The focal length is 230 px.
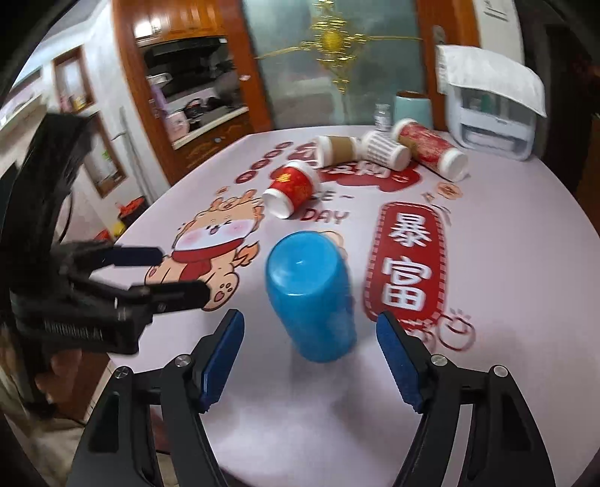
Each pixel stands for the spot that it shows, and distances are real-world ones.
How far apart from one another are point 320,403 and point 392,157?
0.409 m

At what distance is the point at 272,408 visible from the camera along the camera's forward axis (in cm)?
17.4

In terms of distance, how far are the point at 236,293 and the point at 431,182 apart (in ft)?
1.251

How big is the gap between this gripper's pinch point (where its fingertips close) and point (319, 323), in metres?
0.020

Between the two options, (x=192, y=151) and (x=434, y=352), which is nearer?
(x=434, y=352)

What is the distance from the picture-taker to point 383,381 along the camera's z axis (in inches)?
6.87

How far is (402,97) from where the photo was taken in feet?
1.549

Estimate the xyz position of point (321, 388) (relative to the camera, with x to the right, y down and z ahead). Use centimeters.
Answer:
(1.0, 11.7, 18.1)

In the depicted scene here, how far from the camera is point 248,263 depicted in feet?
1.012

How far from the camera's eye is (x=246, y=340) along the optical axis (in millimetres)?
228

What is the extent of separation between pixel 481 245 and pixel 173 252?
0.496m

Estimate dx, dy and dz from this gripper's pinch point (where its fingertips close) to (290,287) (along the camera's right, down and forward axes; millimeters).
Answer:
(-13, -18, 9)

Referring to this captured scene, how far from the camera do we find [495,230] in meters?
0.264

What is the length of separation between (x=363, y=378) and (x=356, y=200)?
0.899 feet

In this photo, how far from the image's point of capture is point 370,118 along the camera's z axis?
71.2 centimetres

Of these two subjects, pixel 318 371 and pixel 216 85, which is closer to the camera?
pixel 318 371

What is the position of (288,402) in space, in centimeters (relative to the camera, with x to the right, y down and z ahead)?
(-2.0, 13.0, 17.7)

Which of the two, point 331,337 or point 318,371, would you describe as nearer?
point 331,337

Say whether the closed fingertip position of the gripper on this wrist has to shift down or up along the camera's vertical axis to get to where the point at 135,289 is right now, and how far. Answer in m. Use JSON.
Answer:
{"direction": "up", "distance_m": 0.020}

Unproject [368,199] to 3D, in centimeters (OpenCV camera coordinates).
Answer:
(9.5, -9.4, 36.3)

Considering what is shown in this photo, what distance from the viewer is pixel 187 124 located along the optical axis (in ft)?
4.403

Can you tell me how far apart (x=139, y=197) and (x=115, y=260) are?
1.598m

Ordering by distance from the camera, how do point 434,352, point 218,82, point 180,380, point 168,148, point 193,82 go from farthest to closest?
point 218,82, point 193,82, point 168,148, point 434,352, point 180,380

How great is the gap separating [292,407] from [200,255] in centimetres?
27.3

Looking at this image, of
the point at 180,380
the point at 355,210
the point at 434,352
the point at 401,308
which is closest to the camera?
the point at 180,380

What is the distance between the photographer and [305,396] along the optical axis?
0.178 meters

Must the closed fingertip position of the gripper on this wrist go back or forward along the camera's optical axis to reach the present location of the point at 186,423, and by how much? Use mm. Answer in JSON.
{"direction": "back", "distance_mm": 83}
